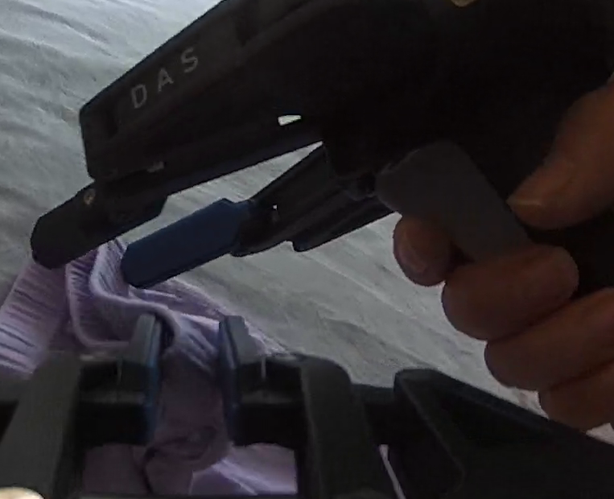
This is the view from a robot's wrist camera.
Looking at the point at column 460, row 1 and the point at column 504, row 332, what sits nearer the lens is the point at column 460, row 1.
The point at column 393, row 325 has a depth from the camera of 440 mm.
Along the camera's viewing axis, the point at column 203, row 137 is 138 mm out.
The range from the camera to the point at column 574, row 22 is 121 mm.
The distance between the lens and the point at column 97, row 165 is 141 mm.
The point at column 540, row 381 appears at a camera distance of 136 mm.
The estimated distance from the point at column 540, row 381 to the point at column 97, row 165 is 121 mm.
